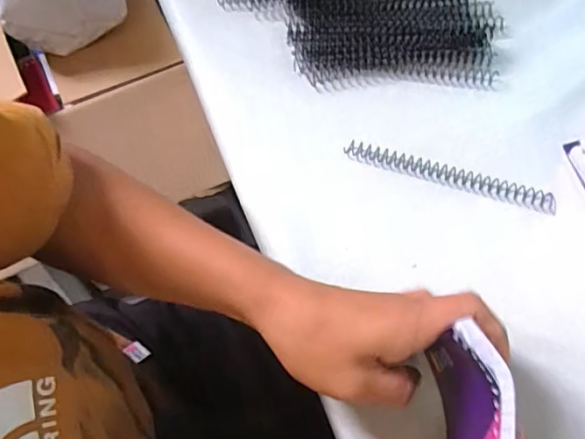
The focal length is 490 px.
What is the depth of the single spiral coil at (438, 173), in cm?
36.6
